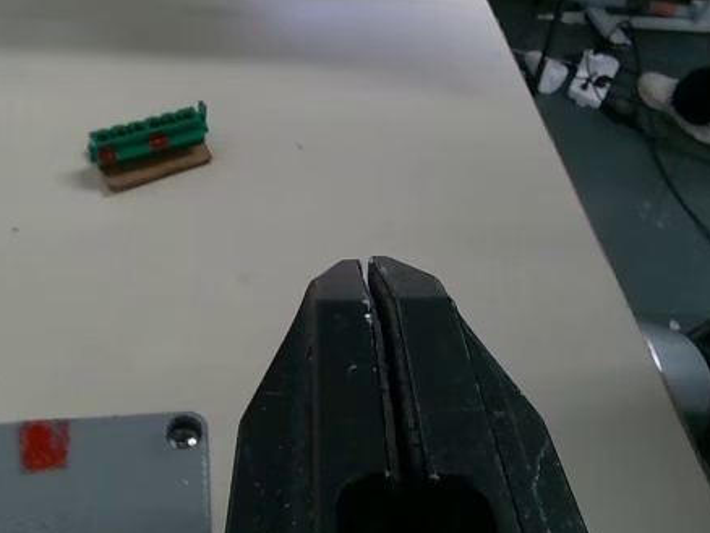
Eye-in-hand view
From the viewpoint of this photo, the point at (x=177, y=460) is 0.12 m away.
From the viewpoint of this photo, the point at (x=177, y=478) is 0.12 m away.
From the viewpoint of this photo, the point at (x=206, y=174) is 0.25 m away.
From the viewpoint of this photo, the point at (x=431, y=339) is 0.07 m away.
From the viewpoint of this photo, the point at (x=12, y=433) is 0.12 m away.
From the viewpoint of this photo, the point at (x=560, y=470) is 0.06 m away.
